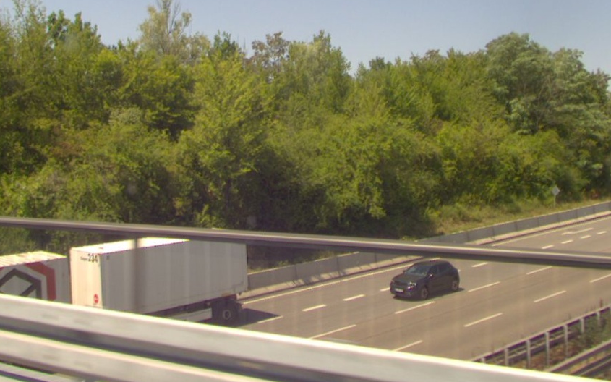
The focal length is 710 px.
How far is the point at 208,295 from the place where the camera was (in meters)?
30.8

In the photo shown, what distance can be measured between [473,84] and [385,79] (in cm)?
1578

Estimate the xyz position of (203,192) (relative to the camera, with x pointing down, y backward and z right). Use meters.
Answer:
(0.09, -41.00, -5.98)

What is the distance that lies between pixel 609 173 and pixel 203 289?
57146 millimetres

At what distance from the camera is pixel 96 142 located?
3836 centimetres

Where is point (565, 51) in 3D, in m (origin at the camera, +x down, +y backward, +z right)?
(-14.97, -81.73, 28.61)

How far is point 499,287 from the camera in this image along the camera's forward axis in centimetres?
3925

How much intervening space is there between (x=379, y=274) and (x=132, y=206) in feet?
50.9

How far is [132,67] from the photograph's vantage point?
42026 millimetres

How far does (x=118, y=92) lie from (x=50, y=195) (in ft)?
32.7

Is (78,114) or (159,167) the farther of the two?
(78,114)

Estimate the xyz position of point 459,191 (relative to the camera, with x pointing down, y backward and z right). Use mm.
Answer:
(-42, -57897, 12038)

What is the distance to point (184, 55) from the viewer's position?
176ft

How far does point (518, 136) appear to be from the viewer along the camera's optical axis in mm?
68546

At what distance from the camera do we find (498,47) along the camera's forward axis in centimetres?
7217

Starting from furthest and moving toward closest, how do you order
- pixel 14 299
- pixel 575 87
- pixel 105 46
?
pixel 575 87 > pixel 105 46 > pixel 14 299

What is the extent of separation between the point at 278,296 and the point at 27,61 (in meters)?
18.6

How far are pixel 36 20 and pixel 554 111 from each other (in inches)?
2070

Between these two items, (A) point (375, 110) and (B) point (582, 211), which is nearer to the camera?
(A) point (375, 110)

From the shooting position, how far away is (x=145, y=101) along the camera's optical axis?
1649 inches

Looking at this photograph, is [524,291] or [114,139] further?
[524,291]

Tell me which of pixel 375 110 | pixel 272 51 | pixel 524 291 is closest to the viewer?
pixel 524 291

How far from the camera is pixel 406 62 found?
65463 millimetres
